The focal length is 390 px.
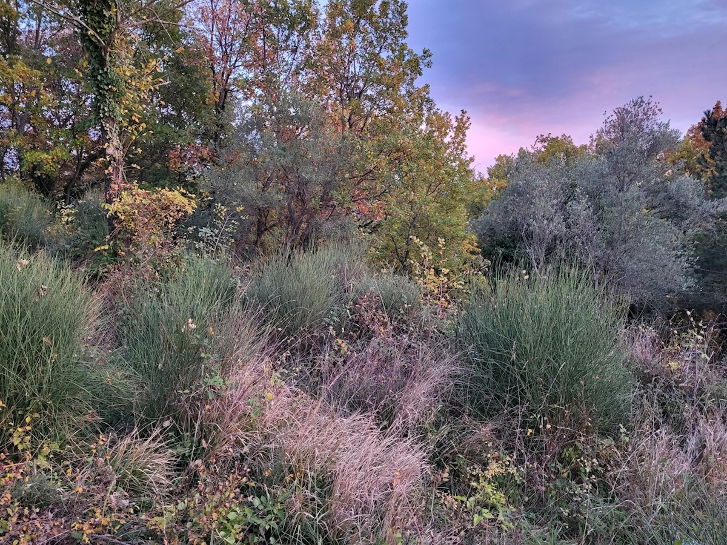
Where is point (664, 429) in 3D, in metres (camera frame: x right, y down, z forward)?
(2.30, 1.20, 2.98)

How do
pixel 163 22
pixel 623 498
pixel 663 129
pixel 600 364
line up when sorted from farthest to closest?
pixel 663 129 → pixel 163 22 → pixel 600 364 → pixel 623 498

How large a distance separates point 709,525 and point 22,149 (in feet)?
52.6

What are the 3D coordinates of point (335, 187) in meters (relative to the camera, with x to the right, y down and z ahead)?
(-0.57, -1.77, 8.11)

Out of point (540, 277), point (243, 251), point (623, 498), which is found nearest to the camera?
point (623, 498)

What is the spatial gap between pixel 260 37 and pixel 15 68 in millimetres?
6467

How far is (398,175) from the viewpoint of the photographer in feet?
27.8

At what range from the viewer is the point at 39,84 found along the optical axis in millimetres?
10766

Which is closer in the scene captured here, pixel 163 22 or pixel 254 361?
pixel 254 361

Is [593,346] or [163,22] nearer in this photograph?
[593,346]

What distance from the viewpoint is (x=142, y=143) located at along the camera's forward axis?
37.5 feet

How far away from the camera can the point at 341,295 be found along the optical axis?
4.70 meters

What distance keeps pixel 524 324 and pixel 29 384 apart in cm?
323

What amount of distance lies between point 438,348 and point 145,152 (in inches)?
473

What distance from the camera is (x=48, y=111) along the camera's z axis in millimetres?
13117

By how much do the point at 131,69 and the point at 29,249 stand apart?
128 inches

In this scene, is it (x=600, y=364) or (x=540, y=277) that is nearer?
(x=600, y=364)

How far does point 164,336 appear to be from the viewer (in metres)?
2.52

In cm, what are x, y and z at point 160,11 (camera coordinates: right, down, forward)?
(-316, -406, 605)

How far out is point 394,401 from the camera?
298 centimetres

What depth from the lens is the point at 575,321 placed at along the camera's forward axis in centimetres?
312

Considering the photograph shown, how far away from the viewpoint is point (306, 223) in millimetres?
8047

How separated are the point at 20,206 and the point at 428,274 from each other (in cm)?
875
